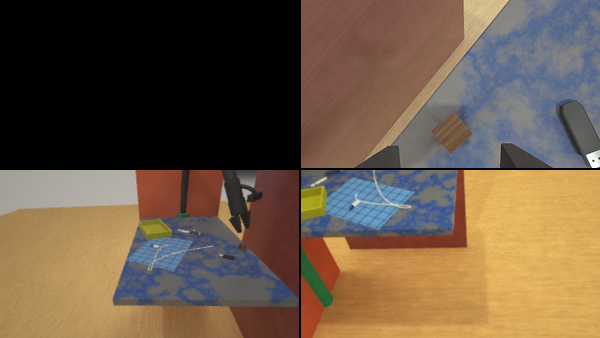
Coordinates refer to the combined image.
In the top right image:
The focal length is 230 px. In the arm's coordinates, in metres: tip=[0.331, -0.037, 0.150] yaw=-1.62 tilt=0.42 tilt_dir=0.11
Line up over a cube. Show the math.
Cube: pixel (451, 132)
Spot straight below the gripper: (455, 144)
Gap right in the picture ≈ -0.002 m
Gap up in the picture ≈ 0.009 m
Picture right, in the arm's axes = (cos(yaw), sin(yaw)) = (cos(-1.62), sin(-1.62)) = (-0.049, -0.999)
Picture up, in the arm's axes = (-sin(yaw), cos(yaw)) = (0.999, -0.049)
Move = gap right × picture right + gap up × picture up = -0.002 × (-0.049, -0.999) + 0.009 × (0.999, -0.049) = (0.009, 0.002) m
Goal = tip + move = (0.331, -0.037) + (0.009, 0.002) = (0.340, -0.035) m
Distance to move = √(0.009² + 0.002²) = 0.009 m
Already lined up (within 0.02 m)? 0.009 < 0.02, so yes
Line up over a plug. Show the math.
Plug: pixel (581, 132)
Spot straight below the gripper: (455, 144)
Gap right in the picture ≈ 0.100 m
Gap up in the picture ≈ 0.007 m
Picture right, in the arm's axes = (cos(yaw), sin(yaw)) = (cos(-1.62), sin(-1.62)) = (-0.049, -0.999)
Picture up, in the arm's axes = (-sin(yaw), cos(yaw)) = (0.999, -0.049)
Move = gap right × picture right + gap up × picture up = 0.100 × (-0.049, -0.999) + 0.007 × (0.999, -0.049) = (0.002, -0.100) m
Goal = tip + move = (0.331, -0.037) + (0.002, -0.100) = (0.333, -0.137) m
Distance to move = √(0.002² + (-0.100)²) = 0.100 m
Already lined up (within 0.02 m)? 0.100 ≥ 0.02, so no
